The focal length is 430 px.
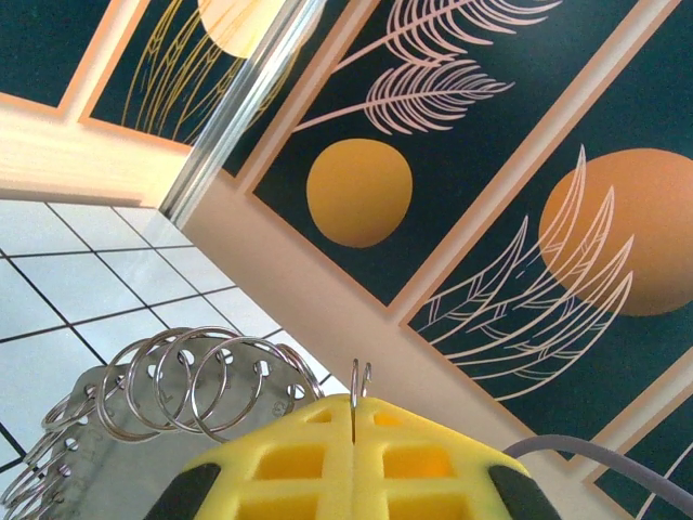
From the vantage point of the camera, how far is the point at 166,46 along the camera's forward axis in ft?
1.83

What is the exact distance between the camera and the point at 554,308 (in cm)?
62.2

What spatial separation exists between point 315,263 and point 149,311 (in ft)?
0.99

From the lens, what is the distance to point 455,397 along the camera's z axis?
0.67m

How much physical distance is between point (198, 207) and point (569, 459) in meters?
0.74

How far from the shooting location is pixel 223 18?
60.1 centimetres

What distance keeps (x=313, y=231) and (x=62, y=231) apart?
14.15 inches

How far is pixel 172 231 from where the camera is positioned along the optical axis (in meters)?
0.69

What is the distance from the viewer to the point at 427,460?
7.2 cm

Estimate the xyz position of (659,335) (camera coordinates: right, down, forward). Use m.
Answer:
(0.435, 0.100, 0.585)

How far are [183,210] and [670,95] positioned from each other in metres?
0.77

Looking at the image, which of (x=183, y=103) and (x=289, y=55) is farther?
(x=289, y=55)

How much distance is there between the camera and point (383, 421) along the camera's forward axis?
8.0cm

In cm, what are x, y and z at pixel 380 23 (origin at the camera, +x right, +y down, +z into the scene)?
(5.6, -37.3, 66.4)

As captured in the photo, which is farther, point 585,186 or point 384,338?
point 384,338

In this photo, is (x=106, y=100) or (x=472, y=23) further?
(x=472, y=23)

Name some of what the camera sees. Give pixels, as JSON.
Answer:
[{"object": "keyring", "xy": [364, 380]}]

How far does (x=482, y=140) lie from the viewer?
63.4 centimetres
